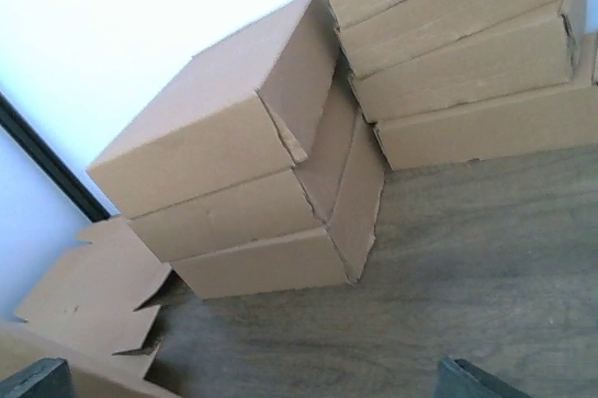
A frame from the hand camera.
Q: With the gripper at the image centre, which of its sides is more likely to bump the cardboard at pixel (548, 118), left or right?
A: Right
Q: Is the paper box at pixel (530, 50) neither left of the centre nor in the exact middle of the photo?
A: Yes
